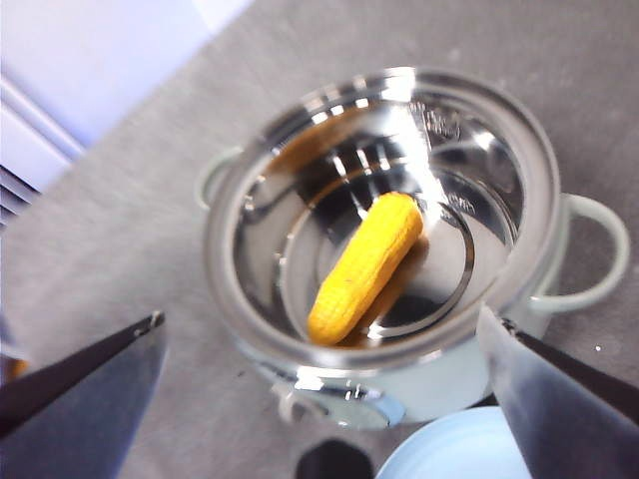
**distance from camera to the spot at pixel (144, 32)? Round it. Reply in plain English.**
Roughly 47 inches from the viewpoint.

**I'm wondering how far the spot at pixel (138, 228) is from the steamer @ (231, 298). Round it. Reply in plain English.**
Just about 12 inches.

**Which of the steamer @ (231, 298) and the spot at pixel (35, 429) is the camera farther from? Reply in plain English.**
The steamer @ (231, 298), it's more distant.

**What distance separates the yellow corn @ (364, 264) from the camera? Round it. Reply in plain English.**
About 13 inches from the camera.

**What's the depth of the spot at pixel (138, 228) in this frame? Round it. Reply in plain English.**
The spot at pixel (138, 228) sits about 22 inches away.

**I want to know how far the yellow corn @ (364, 264) is from the spot at pixel (319, 364). Round it. Reply in plain English.**
4 inches or so.

**Tell me how far into the scene the spot at pixel (319, 364) sits, measured from the camera. Round it. Reply in plain English.**
About 10 inches from the camera.

**Guess how far the spot at pixel (124, 448) is from the lens. Round it. Reply in plain English.**
Roughly 4 inches.

